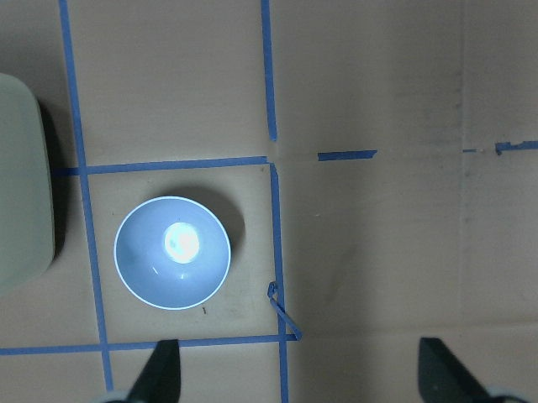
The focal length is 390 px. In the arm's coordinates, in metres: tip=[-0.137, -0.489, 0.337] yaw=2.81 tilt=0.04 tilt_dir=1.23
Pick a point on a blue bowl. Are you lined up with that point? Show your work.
Blue bowl: pixel (172, 252)
Going straight down, the gripper lands at: (281, 209)
Error right in the picture ≈ -0.141 m
Error up in the picture ≈ -0.054 m
Picture right, in the arm's axes = (cos(yaw), sin(yaw)) = (cos(2.81), sin(2.81)) = (-0.946, 0.326)
Picture up, in the arm's axes = (-sin(yaw), cos(yaw)) = (-0.326, -0.946)
Move = error right * picture right + error up * picture up = -0.141 * (-0.946, 0.326) + (-0.054) * (-0.326, -0.946) = (0.151, 0.005) m
Target = tip + move = (-0.137, -0.489) + (0.151, 0.005) = (0.014, -0.484) m
Length of the move = sqrt(0.151^2 + 0.005^2) = 0.151 m
Lined up (within 0.02 m)? 0.151 >= 0.02, so no
